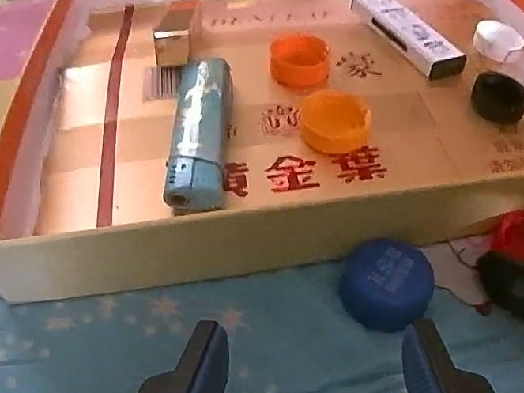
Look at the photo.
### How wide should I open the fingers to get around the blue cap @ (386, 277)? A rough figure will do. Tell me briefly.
Around 3 cm, I'd say.

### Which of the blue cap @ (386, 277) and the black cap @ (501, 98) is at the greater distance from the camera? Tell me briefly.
The black cap.

